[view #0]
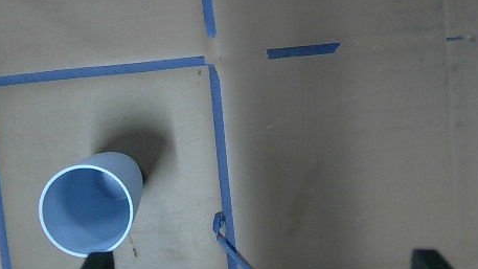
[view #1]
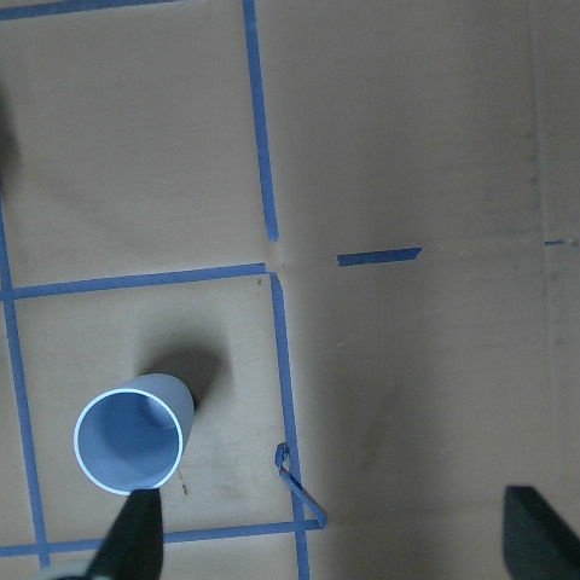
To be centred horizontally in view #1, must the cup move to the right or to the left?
right

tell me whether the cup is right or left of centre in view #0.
left

